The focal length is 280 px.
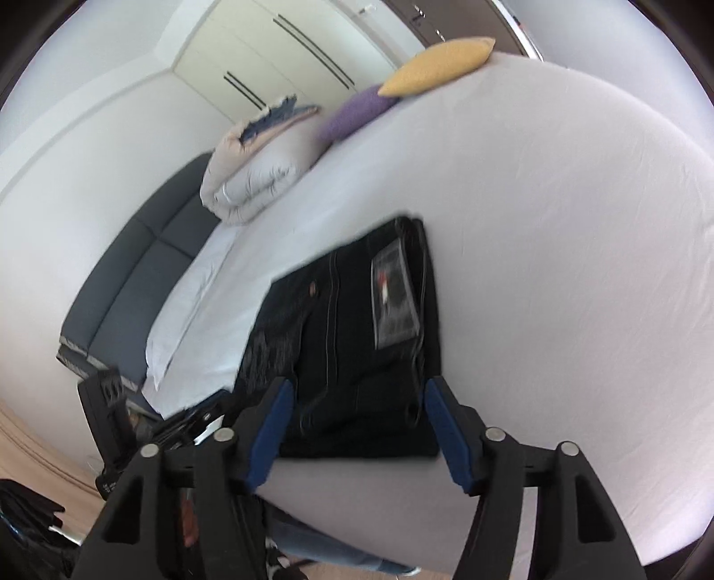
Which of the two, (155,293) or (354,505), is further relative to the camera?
(155,293)

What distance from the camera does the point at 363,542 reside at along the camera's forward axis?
4.73 inches

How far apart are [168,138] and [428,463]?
10.474 ft

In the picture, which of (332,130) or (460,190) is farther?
(332,130)

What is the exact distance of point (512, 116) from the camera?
26.3 centimetres

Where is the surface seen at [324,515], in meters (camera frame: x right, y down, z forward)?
(-0.023, 0.141, 0.148)

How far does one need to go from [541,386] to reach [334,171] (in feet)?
2.52

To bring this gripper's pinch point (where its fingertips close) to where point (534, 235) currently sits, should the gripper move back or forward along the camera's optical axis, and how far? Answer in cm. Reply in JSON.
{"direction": "forward", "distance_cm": 3.3}

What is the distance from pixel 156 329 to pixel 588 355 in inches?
61.88

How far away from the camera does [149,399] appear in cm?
96.1

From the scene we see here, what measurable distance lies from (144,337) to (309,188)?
1.38 m

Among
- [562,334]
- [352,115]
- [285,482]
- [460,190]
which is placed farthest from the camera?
[352,115]

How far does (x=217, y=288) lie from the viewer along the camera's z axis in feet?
3.19

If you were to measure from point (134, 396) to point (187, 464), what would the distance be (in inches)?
66.18

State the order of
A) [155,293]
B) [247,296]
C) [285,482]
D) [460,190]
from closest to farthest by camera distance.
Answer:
1. [285,482]
2. [460,190]
3. [247,296]
4. [155,293]

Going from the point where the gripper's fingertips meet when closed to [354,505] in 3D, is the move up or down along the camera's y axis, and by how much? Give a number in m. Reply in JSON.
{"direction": "down", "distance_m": 0.087}

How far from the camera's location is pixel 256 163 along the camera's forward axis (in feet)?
3.42

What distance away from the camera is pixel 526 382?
0.392 feet

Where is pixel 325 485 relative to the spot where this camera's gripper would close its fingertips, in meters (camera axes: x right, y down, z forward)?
(-0.025, 0.088, 0.036)

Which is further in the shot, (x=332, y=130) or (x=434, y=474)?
(x=332, y=130)

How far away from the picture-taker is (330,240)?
0.42m

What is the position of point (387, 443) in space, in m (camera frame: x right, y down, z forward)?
(0.018, 0.084, 0.158)

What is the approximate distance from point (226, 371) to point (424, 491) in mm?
395

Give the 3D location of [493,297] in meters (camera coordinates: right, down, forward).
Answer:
(0.088, -0.008, 0.164)

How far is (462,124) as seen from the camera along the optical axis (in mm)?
354

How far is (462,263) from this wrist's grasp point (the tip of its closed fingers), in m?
0.13

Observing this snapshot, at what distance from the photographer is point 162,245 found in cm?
155.4
